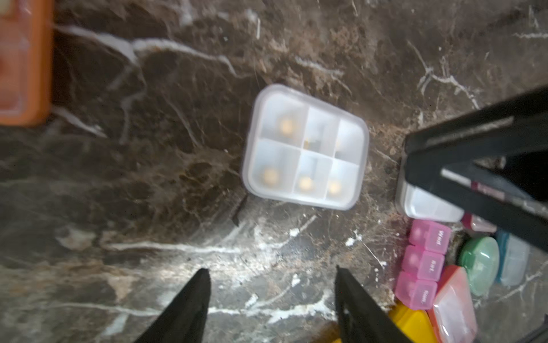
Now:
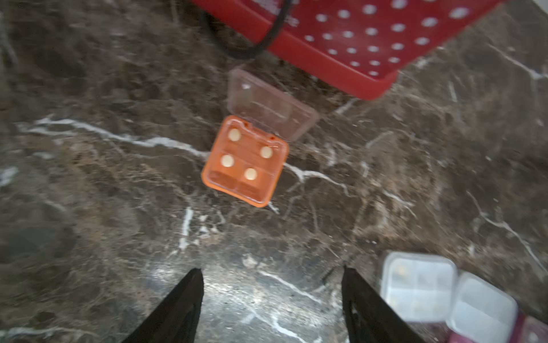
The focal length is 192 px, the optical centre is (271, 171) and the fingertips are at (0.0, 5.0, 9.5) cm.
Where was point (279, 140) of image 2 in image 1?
out of view
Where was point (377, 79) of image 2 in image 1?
out of view
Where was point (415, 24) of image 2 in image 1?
out of view
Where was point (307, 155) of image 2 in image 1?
[129, 8]
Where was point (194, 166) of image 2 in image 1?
out of view
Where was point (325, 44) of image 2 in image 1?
out of view
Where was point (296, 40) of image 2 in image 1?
out of view
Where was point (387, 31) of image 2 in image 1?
out of view
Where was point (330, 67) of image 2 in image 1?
out of view
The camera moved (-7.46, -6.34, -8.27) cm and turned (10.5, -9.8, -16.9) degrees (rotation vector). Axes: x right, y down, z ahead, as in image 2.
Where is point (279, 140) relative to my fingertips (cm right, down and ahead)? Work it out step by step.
Same point in image 1: out of view, so can't triangulate
Estimated depth ≈ 19.1 cm
Right of the camera ≈ 0.8 cm
Down from the camera ≈ -2.9 cm
From the fingertips = (right, down, depth) - fingertips = (0.8, -2.9, 19.1) - (0.0, 5.0, 9.5) = (0.8, -7.9, 9.6) cm
Between the fingers? no
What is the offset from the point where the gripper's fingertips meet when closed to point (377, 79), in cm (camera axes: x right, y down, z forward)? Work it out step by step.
Same point in image 1: out of view, so can't triangulate
Estimated depth ≈ 18.9 cm
Right of the camera ≈ 10.5 cm
Down from the camera ≈ -8.5 cm
From the fingertips = (right, down, depth) - fingertips = (10.5, -8.5, 18.9) - (0.0, 5.0, 9.5) = (10.5, -13.5, 9.4) cm
Between the fingers? no
